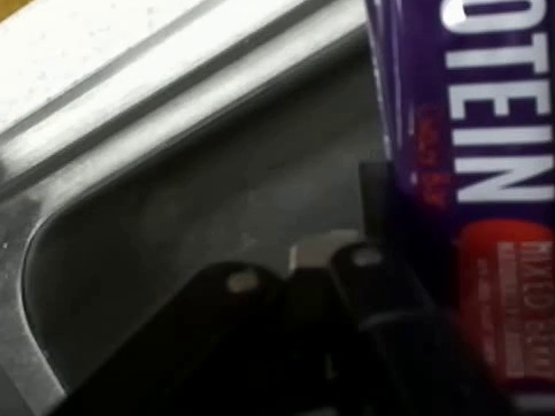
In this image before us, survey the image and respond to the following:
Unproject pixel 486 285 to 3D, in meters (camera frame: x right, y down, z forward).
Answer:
(0.037, 0.013, 0.146)

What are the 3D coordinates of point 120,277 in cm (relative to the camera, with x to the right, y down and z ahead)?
(-8.4, 3.6, 46.1)

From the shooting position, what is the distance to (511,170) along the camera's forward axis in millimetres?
140

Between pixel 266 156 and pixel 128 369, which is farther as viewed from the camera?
pixel 266 156

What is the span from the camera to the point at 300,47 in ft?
1.075

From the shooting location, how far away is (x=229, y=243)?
49.9 cm

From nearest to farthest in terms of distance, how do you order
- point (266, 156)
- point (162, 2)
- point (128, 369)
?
point (128, 369)
point (162, 2)
point (266, 156)

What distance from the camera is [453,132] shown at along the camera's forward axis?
0.459 feet

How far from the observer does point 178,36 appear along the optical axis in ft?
1.099

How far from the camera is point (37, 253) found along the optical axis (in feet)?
1.297

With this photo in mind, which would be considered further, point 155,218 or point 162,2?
point 155,218

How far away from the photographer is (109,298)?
452mm

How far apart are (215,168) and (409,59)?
1.144ft

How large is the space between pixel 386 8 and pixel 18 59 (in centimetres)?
26.0

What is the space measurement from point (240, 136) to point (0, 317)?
15.4cm

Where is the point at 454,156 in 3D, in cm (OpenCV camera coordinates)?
(3.0, -0.9, 14.1)

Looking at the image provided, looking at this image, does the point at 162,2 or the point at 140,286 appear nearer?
the point at 162,2

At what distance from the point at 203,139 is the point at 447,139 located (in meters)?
0.233

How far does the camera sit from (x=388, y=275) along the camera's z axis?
0.395ft

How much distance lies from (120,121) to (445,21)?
0.240m

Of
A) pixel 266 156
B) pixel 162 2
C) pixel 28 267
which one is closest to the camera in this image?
pixel 162 2

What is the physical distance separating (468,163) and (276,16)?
0.644ft

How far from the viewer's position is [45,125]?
365 millimetres
